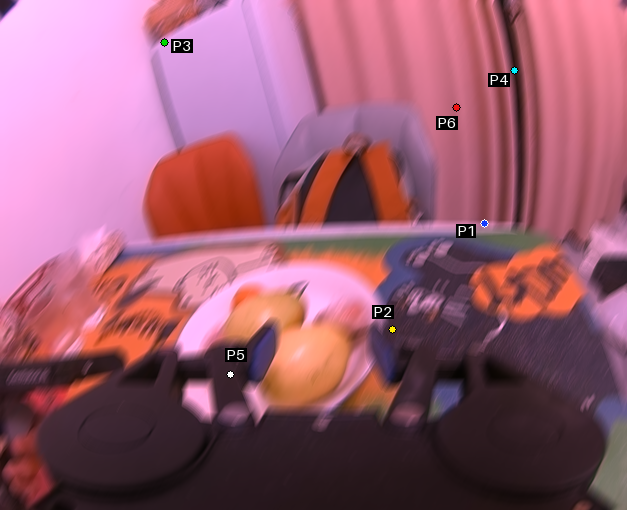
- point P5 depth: 2.9 in
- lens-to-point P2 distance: 10.9 in
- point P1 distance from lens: 56.1 in
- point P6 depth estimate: 45.1 in
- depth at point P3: 33.2 in
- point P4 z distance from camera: 36.6 in
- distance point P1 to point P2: 56.7 in
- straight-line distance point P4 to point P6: 15.0 in
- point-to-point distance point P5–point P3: 54.0 in
